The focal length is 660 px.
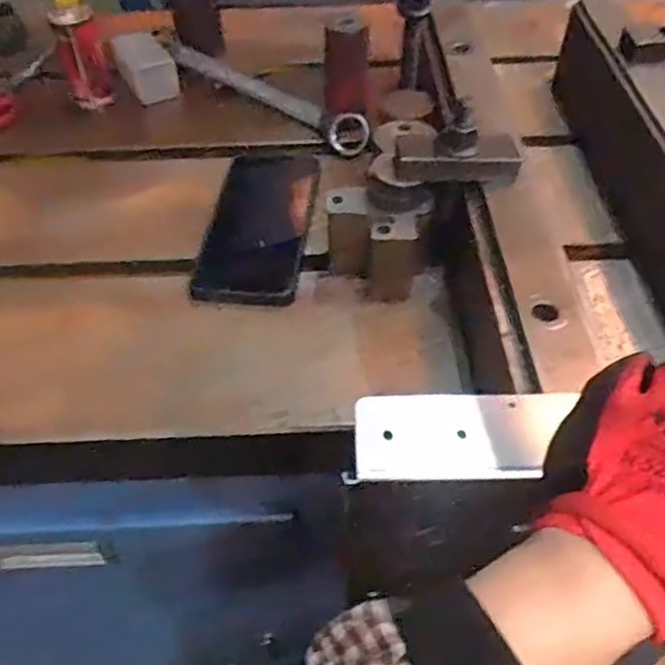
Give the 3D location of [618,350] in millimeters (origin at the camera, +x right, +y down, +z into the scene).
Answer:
(194, 12, 445)

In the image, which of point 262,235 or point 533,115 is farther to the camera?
point 533,115

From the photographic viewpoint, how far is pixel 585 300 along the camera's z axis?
1.570 feet

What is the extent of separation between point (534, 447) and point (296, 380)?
0.173 meters

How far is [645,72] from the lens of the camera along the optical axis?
517 mm

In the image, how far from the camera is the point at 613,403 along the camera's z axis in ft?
0.963

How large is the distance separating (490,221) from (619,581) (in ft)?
0.780

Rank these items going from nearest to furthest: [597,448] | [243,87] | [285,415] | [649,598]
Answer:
[649,598] < [597,448] < [285,415] < [243,87]

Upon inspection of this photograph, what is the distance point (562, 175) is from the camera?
1.852ft

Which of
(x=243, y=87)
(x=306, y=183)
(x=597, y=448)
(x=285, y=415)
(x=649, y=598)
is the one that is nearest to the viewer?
(x=649, y=598)

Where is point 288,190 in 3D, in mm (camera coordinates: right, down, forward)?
(-37, -119, 550)

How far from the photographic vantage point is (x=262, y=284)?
49.1 cm

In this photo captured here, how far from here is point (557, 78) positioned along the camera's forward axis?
2.196 ft

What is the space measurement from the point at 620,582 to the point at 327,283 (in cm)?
29.8

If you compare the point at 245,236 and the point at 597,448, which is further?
the point at 245,236

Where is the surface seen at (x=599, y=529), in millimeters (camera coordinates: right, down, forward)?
(104, 77, 256)

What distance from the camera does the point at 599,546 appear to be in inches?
9.98

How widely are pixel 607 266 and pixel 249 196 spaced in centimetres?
28.9

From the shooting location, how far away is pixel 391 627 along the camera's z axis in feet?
0.822

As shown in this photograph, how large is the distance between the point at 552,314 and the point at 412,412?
4.09 inches

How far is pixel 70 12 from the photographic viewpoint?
23.38 inches

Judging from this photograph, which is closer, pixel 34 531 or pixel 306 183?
pixel 34 531
